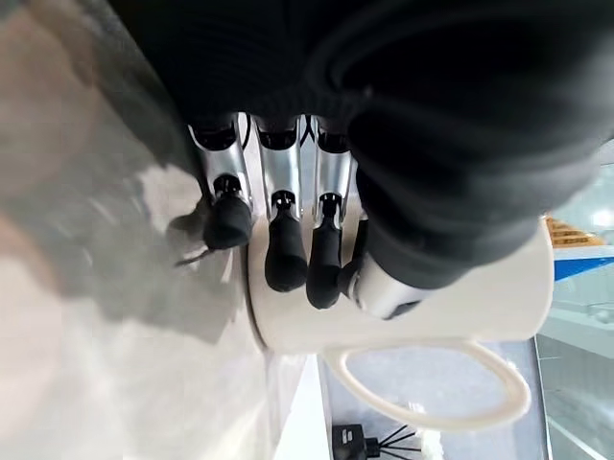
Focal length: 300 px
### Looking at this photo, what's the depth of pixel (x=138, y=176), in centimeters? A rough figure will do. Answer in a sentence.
Measured from the camera, pixel (x=138, y=176) is 8 cm away.

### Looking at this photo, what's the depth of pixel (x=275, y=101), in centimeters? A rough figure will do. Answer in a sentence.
Measured from the camera, pixel (x=275, y=101) is 7 cm away.

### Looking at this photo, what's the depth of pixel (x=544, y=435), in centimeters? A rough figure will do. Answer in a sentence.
Measured from the camera, pixel (x=544, y=435) is 51 cm away.

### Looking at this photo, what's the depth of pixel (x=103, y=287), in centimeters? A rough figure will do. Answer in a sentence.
Measured from the camera, pixel (x=103, y=287) is 6 cm away.

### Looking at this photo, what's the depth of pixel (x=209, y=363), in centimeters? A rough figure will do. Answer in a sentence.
Measured from the camera, pixel (x=209, y=363) is 11 cm away.

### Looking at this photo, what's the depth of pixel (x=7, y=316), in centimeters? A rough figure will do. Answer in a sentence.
Measured from the camera, pixel (x=7, y=316) is 5 cm away.

